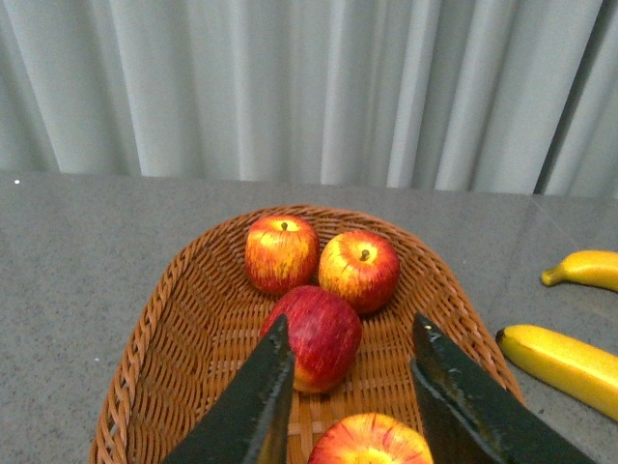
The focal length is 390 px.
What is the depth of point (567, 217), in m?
0.566
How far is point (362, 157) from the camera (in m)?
0.635
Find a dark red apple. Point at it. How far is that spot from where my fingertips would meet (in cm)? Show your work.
Where the fingertips would meet: pixel (342, 319), depth ~ 10.2 cm
Dark red apple: pixel (318, 336), depth ~ 24.3 cm
Forward = object depth - fingertip depth = 24.3 - 10.2 = 14.1 cm
Right of the fingertips ~ -0.3 cm
Down from the fingertips ~ 4.1 cm
Straight-line distance = sqrt(forward**2 + right**2 + down**2) = sqrt(14.1**2 + (-0.3)**2 + 4.1**2) = 14.7 cm
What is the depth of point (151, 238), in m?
0.478
